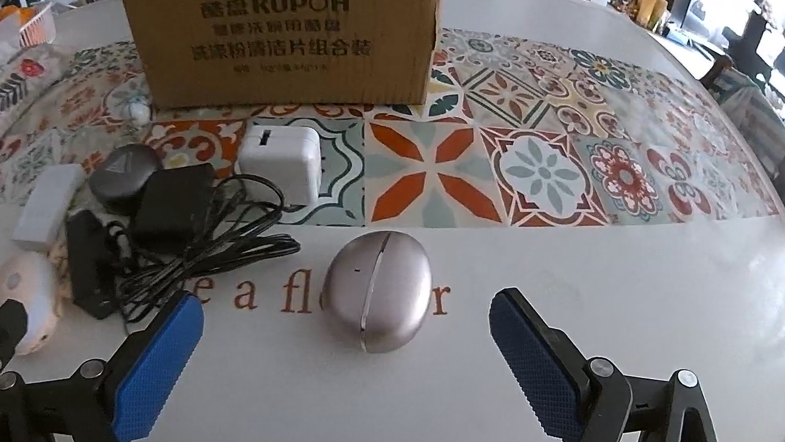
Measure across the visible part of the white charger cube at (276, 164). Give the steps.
Actual size ≈ 4.8 cm
Edges: (236, 160), (321, 169)
Size in the image = √((321 − 236)² + (169 − 160)²) = 85 px
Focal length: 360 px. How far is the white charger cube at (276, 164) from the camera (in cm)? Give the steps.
Depth = focal length × actual size / size in the image = 360 × 4.8 / 85 = 20.3 cm
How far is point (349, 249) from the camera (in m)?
0.174
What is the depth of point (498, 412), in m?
0.139
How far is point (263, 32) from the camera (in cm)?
22.7
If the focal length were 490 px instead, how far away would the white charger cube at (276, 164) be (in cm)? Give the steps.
Depth = focal length × actual size / size in the image = 490 × 4.8 / 85 = 27.7 cm
